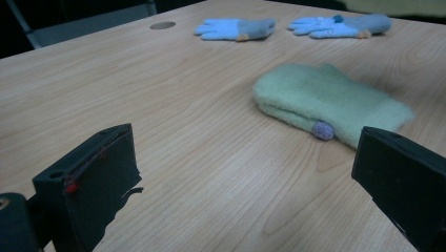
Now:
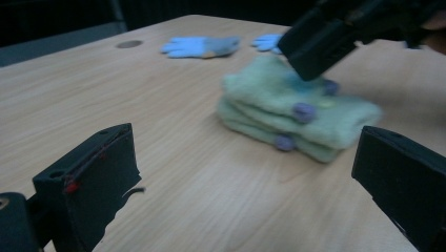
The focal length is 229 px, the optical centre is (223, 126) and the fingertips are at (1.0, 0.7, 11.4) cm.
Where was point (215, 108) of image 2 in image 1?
[250, 92]
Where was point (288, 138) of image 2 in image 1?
[328, 126]
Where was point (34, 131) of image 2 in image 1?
[76, 107]
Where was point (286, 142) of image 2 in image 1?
[326, 130]
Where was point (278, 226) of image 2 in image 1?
[317, 213]
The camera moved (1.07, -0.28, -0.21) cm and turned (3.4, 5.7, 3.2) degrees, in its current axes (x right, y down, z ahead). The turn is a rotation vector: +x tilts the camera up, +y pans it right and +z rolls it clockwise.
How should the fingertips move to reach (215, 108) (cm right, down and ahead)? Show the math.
Match in image 1: (250, 92)
Lens distortion: small
Without the rotation = (250, 92) rotated by (-3.4, -5.7, -3.2) degrees = (225, 105)
Shift in x = 225 - 215 = 10 px
Pixels from centre = 225 - 223 = 2 px
Depth = (focal length · move right - pixels from centre · move ahead) / shift = (229 · 1.07 - 2 · (-0.21)) / 10 = (245.03 - (-0.42)) / 10 = 245.45 / 10 = 24.5 cm
Right of the camera = (x - centre x) · depth / focal length = (215 - 223) · 24.5 / 229 = -0.9 cm
Down from the camera = (y - centre y) · depth / focal length = (108 - 126) · 24.5 / 229 = -1.9 cm
From the fingertips = (right, down, depth) - fingertips = (-0.9, -1.9, 24.5) - (1.0, 0.7, 11.4) = (-1.9, -2.6, 13.1) cm
Between the fingers? no
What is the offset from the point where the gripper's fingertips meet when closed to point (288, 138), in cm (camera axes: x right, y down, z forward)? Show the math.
Match in image 1: (328, 126)
Lens distortion: small
Without the rotation = (328, 126) rotated by (-3.4, -5.7, -3.2) degrees = (302, 134)
Shift in x = 302 - 288 = 14 px
Pixels from centre = 302 - 223 = 79 px
Depth = (focal length · move right - pixels from centre · move ahead) / shift = (229 · 1.07 - 79 · (-0.21)) / 14 = (245.03 - (-16.59)) / 14 = 261.62 / 14 = 18.7 cm
Right of the camera = (x - centre x) · depth / focal length = (288 - 223) · 18.7 / 229 = 5.3 cm
Down from the camera = (y - centre y) · depth / focal length = (138 - 126) · 18.7 / 229 = 1.0 cm
From the fingertips = (right, down, depth) - fingertips = (5.3, 1.0, 18.7) - (1.0, 0.7, 11.4) = (4.3, 0.3, 7.3) cm
Between the fingers? no
